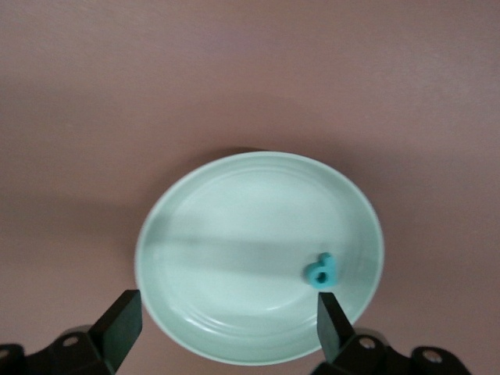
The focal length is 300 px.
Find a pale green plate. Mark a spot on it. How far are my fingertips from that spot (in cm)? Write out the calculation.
Where the fingertips would meet: at (232, 298), depth ≈ 16.4 cm
Pale green plate: at (231, 236), depth ≈ 25.6 cm
Ahead = object depth - fingertip depth = 25.6 - 16.4 = 9.2 cm
Right of the fingertips ≈ -0.6 cm
Down from the fingertips ≈ -1.9 cm
Total distance = √(ahead² + right² + down²) = √(9.2² + (-0.6)² + (-1.9)²) = 9.4 cm
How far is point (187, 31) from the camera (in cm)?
20.9
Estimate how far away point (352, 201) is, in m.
0.24
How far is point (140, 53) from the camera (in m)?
0.21
